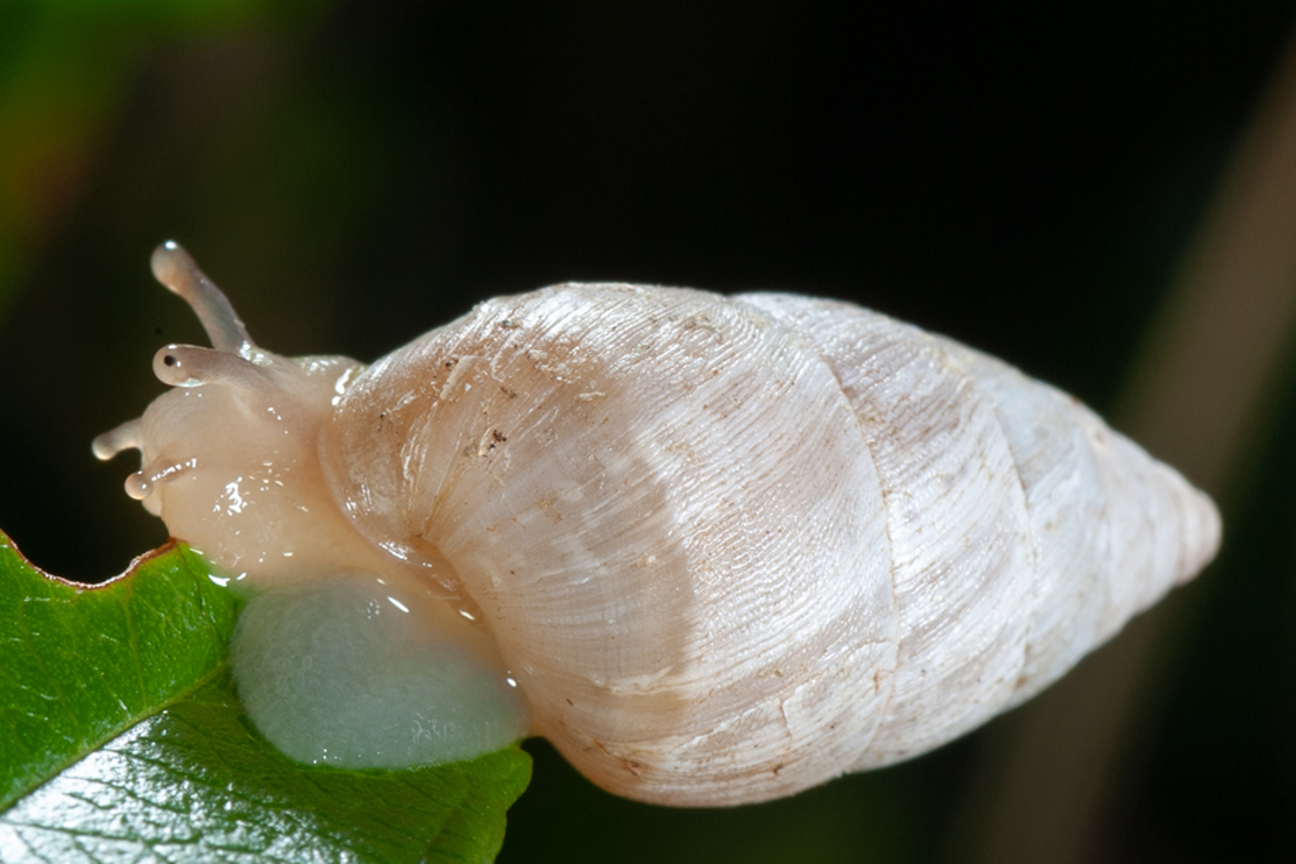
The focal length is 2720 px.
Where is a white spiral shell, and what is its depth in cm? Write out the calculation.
Pixel: (686, 523)
Endpoints: (97, 446), (1195, 571)
Size in the image = sqrt((1195 - 97)^2 + (571 - 446)^2) = 1105 px
Real size ≈ 2.6 cm
Distance from the camera = focal length * real size / size in the image = 2720 * 2.6 / 1105 = 6.4 cm
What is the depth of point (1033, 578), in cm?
6.7
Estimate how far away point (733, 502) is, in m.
0.062
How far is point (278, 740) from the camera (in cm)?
5.6
